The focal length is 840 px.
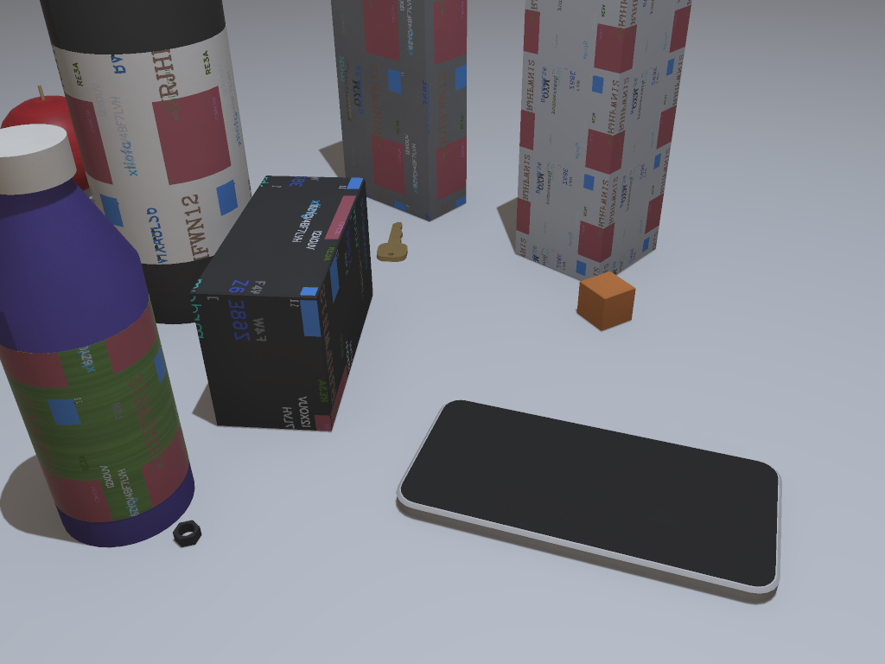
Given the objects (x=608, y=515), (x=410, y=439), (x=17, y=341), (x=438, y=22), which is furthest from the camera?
(x=438, y=22)

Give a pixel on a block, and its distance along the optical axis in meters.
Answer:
[606,300], 0.466 meters

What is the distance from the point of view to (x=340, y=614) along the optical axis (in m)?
0.321

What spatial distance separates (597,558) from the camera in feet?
1.103

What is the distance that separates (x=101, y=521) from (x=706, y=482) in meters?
0.255

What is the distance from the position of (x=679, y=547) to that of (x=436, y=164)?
0.329 m

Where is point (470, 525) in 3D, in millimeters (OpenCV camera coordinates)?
(12, 81, 351)

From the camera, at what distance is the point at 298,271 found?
1.257 ft

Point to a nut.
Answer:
[185,529]

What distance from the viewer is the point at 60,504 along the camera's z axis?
343 mm

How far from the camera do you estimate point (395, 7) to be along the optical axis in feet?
1.737

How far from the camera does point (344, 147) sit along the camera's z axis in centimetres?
62.3

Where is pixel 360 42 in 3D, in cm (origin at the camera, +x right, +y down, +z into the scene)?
(-5.5, -19.4, 56.4)

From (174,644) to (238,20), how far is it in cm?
93.9

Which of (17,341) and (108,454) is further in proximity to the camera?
(108,454)

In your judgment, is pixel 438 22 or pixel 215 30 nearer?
pixel 215 30

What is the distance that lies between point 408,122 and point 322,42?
479 millimetres

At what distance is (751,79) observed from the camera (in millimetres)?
850

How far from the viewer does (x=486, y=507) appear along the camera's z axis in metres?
0.355
